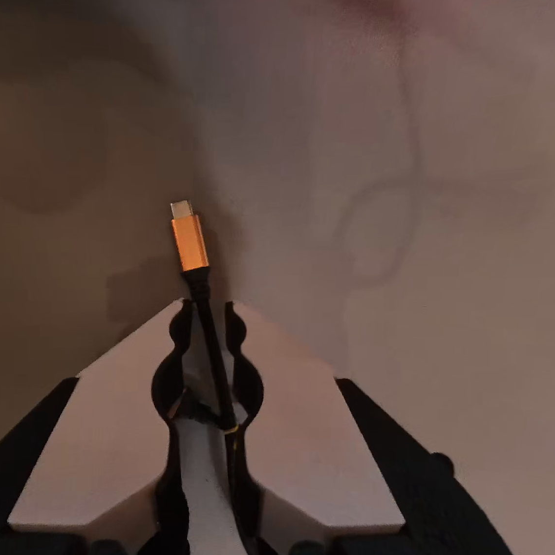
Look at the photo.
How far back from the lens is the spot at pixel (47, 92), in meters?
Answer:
Estimated at 0.148 m.
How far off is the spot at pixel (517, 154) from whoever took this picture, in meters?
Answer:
Roughly 0.206 m from the viewpoint.
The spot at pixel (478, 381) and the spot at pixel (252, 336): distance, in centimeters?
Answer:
Around 12.1 cm, point to point.
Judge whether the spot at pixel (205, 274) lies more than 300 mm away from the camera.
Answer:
No.
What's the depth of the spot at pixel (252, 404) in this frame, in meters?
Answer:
I'd estimate 0.098 m.
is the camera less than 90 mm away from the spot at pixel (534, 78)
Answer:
No.
